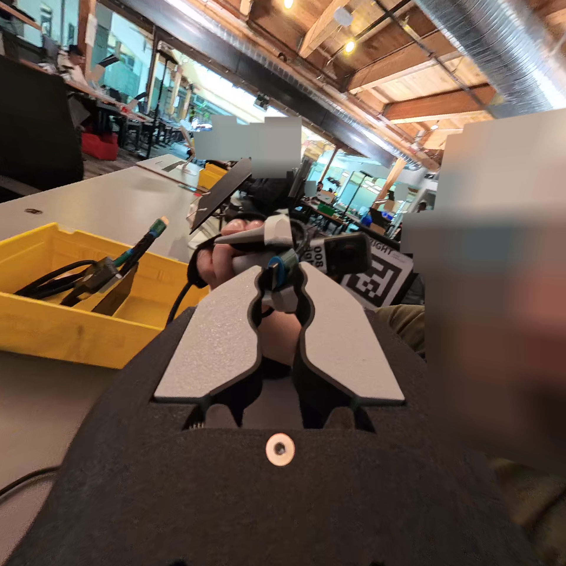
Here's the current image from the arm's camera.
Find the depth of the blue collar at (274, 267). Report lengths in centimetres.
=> 12.9cm
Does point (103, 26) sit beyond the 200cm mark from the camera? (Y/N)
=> Y
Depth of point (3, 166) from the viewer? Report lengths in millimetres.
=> 933mm
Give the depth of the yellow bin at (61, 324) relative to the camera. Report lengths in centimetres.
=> 29.5cm
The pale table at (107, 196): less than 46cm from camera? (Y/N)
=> N
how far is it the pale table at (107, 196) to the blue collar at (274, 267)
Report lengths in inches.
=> 45.0in
